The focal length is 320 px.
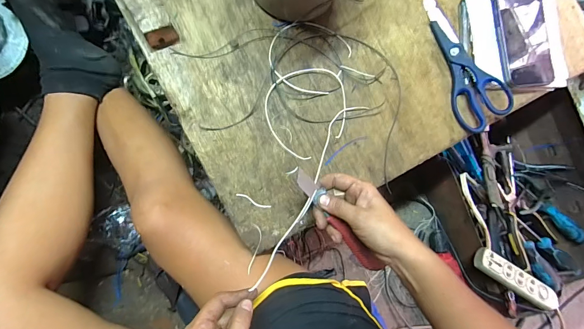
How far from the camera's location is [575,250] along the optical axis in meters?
0.746

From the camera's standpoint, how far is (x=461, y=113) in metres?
0.482

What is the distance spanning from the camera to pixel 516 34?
485 mm

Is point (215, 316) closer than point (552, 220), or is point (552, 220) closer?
point (215, 316)

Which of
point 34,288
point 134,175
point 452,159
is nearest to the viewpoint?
point 34,288

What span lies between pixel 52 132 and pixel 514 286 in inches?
34.14

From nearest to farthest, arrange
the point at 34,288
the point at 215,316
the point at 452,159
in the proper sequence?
the point at 215,316, the point at 34,288, the point at 452,159

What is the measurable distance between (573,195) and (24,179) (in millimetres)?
1014

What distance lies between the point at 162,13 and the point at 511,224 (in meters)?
0.748

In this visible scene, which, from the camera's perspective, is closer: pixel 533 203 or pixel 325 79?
pixel 325 79

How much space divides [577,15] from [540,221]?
16.29 inches

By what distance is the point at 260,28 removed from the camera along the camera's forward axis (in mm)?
444

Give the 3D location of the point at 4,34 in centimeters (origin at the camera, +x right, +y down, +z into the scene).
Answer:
(-50.2, -22.7, 56.4)

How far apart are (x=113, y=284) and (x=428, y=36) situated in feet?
2.469

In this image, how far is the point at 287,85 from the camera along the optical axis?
0.443 meters

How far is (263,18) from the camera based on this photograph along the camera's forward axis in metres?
0.443

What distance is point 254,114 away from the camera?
1.425 ft

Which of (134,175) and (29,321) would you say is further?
(134,175)

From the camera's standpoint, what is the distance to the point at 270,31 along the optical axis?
1.461 feet

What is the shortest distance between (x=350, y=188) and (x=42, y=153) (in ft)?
1.437

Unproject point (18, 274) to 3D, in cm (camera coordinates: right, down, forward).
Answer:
(-31.7, 12.8, 37.5)

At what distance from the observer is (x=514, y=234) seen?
67.9 centimetres

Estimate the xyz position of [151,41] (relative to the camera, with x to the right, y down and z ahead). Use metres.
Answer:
(-0.175, -0.153, 0.403)
